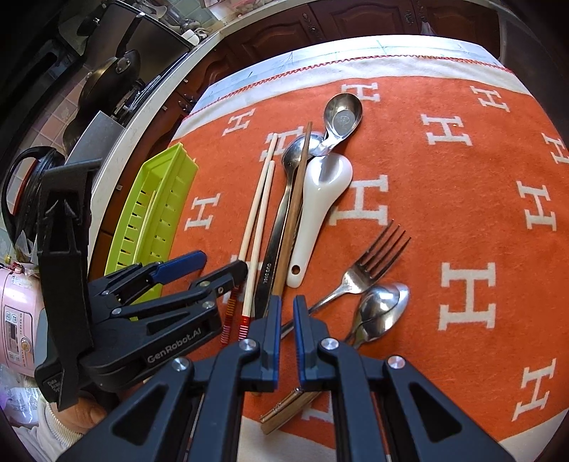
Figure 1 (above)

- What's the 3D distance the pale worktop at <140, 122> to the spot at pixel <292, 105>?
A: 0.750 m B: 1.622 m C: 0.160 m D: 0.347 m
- D
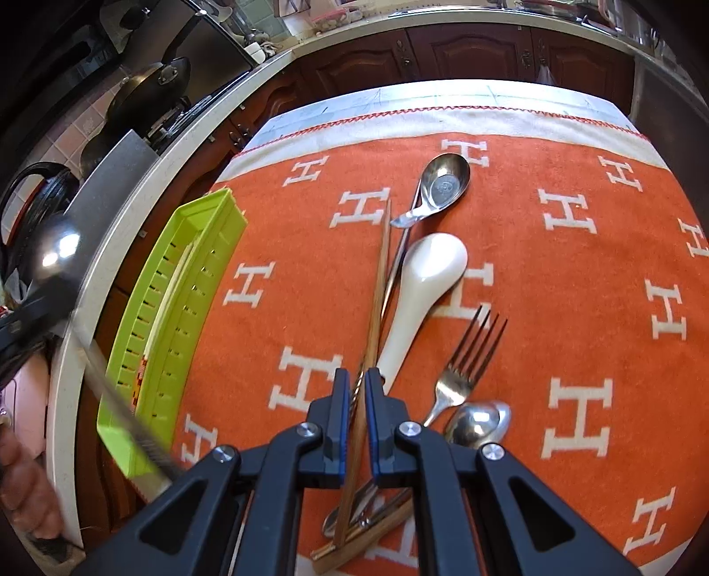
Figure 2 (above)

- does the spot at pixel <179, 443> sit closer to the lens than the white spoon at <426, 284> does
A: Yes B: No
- B
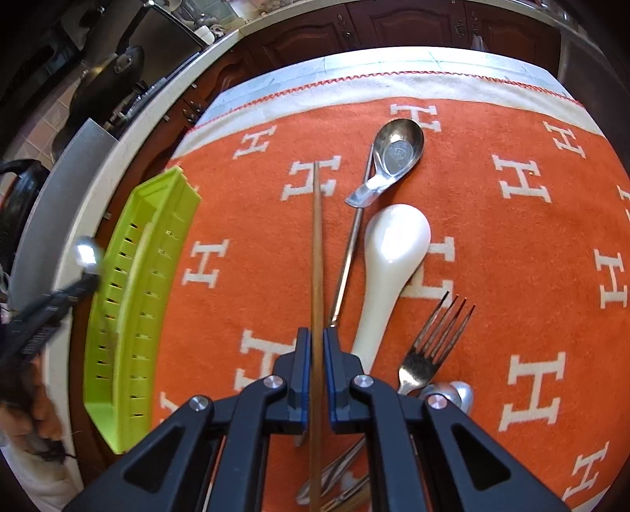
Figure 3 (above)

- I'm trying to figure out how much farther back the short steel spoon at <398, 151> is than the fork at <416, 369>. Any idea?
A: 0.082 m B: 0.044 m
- B
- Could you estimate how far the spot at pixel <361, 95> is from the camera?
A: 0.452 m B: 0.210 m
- B
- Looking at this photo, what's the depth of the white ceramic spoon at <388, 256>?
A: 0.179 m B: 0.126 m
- B
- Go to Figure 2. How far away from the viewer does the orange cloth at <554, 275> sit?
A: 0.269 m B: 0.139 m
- B
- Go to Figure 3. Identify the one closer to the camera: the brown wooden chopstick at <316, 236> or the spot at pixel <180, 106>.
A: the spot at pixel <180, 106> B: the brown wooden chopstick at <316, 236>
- B
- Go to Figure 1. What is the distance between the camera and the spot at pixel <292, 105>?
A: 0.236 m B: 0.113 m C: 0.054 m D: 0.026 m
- A
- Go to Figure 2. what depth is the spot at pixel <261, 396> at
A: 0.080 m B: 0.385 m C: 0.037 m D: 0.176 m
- D
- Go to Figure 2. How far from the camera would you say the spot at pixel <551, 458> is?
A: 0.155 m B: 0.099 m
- B
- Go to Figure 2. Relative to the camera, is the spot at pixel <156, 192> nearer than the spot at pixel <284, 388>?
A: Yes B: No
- B
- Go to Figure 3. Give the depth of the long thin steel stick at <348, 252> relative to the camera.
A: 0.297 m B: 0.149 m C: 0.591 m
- B
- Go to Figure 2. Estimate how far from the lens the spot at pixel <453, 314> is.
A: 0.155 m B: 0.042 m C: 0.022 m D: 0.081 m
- A
